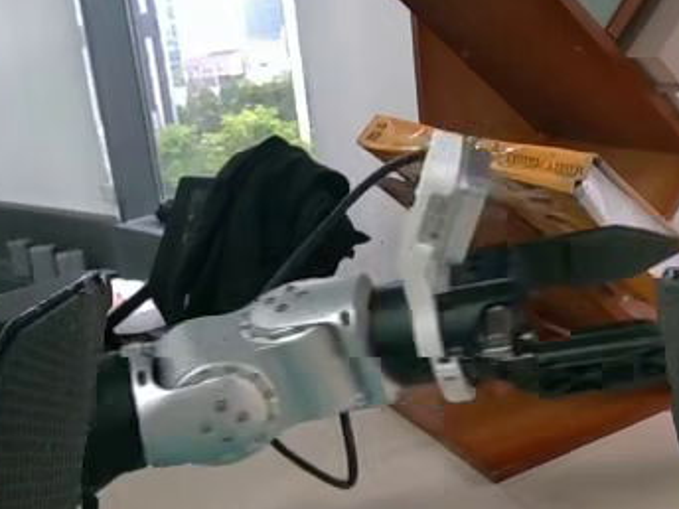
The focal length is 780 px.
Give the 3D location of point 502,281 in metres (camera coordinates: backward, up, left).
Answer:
(-0.349, -0.012, -0.072)

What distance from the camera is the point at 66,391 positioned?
0.09 metres

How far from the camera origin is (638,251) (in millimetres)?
356

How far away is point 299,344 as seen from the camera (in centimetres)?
35.5

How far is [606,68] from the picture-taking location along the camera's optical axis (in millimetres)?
449

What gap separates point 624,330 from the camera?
13.81 inches

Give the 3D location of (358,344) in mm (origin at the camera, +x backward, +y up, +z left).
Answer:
(-362, -41, -8)

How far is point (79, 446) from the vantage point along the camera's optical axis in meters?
0.09

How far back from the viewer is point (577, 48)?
0.45 m

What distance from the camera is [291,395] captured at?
362mm

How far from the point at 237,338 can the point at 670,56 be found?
0.28 meters

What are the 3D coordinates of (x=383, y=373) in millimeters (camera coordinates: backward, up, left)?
(-374, -56, -21)

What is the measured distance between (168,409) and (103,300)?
256mm

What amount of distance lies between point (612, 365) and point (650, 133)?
0.20m

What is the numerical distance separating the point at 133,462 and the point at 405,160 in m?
0.23

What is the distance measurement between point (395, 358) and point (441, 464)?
0.516ft

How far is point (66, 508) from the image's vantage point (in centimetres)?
8.6
